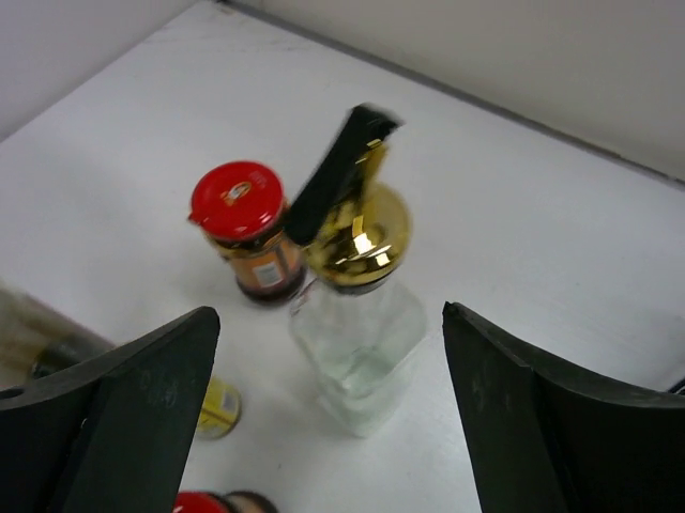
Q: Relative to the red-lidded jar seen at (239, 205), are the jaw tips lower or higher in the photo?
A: Lower.
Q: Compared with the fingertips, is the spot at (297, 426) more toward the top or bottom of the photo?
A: Bottom.
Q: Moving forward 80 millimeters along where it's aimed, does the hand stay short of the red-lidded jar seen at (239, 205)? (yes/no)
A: Yes.
